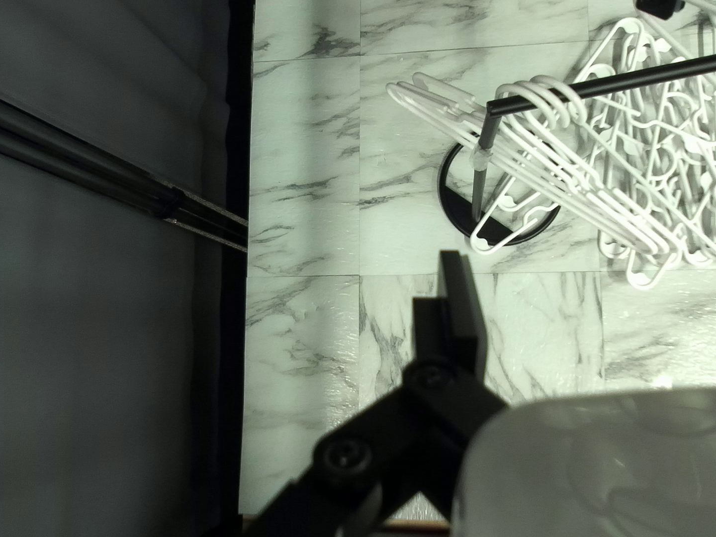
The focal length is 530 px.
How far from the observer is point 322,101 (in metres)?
0.771

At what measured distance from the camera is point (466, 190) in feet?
2.339

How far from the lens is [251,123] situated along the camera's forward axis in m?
0.784

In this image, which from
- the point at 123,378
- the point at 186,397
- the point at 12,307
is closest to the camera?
the point at 12,307

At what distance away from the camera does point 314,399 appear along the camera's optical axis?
711mm

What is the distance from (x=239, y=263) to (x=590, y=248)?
0.480 m

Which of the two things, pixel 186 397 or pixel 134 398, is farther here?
pixel 186 397

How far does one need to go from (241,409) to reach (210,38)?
0.602m

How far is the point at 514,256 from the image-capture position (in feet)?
2.259

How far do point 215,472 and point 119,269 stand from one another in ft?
1.174

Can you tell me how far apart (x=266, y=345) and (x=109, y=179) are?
27.5 centimetres

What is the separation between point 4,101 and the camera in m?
0.524

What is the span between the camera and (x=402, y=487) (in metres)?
0.106

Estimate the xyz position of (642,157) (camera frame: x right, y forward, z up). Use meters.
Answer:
(0.356, 0.667, 0.139)

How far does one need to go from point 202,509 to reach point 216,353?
0.230 m

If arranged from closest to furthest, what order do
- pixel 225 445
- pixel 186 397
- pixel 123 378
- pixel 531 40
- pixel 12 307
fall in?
pixel 12 307, pixel 123 378, pixel 531 40, pixel 186 397, pixel 225 445

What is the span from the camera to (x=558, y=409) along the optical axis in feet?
0.259

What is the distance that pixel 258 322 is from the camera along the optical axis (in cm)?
74.0

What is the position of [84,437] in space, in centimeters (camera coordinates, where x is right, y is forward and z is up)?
(-28.8, 59.4, -17.9)

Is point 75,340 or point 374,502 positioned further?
point 75,340

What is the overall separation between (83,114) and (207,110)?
0.290 m

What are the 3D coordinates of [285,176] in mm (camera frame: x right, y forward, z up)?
(-98, 764, 126)

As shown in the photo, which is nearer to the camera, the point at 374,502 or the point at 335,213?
the point at 374,502
